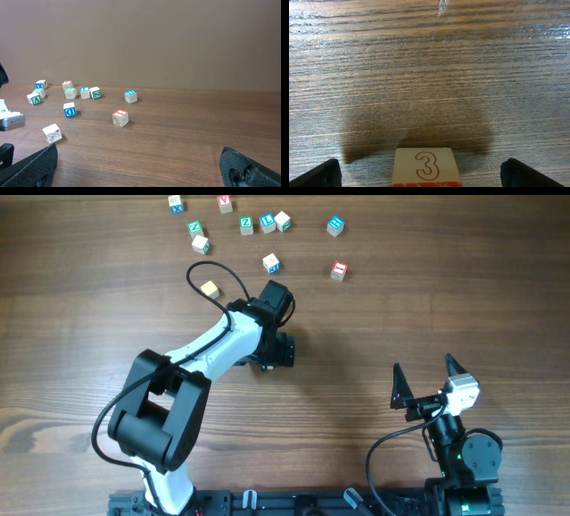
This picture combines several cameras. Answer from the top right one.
The pale wooden cube at pixel 425,170 sits eight centimetres from the camera.
